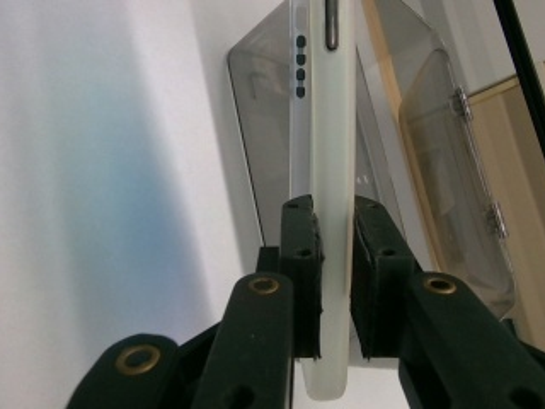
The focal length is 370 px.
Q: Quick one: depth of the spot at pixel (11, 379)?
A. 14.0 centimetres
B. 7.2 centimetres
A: A. 14.0 centimetres
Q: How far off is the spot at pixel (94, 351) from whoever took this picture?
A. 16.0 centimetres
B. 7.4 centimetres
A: A. 16.0 centimetres
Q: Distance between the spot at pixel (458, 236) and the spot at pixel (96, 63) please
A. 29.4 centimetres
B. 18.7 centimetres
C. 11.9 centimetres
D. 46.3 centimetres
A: A. 29.4 centimetres
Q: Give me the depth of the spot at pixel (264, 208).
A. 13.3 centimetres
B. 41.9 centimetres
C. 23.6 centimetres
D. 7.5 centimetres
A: C. 23.6 centimetres
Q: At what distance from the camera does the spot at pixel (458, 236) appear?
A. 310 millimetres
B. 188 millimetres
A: A. 310 millimetres
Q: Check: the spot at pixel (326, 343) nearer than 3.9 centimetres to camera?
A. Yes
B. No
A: B. No
